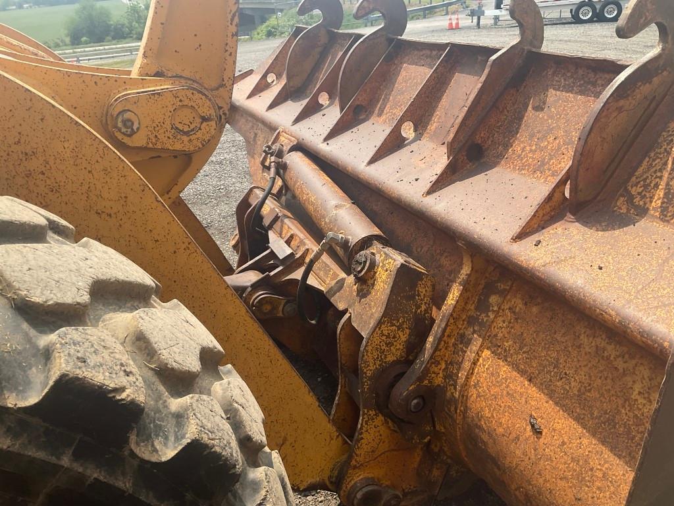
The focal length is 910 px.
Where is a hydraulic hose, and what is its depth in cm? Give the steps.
Pixel: (308, 271)
Edges: (300, 317), (332, 232)
Apparent size = sqrt((332 - 300)^2 + (317 - 232)^2) = 91 px
Physical size ≈ 27.9 cm
Distance = focal length * physical size / apparent size = 910 * 27.9 / 91 = 279.0 cm
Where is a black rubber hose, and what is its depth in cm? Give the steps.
Pixel: (304, 292)
Edges: (307, 321), (311, 255)
Apparent size = sqrt((311 - 307)^2 + (321 - 255)^2) = 66 px
Physical size ≈ 21.1 cm
Distance = focal length * physical size / apparent size = 910 * 21.1 / 66 = 290.9 cm
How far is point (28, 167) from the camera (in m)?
2.12
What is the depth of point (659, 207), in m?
2.25
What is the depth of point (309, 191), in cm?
319.4
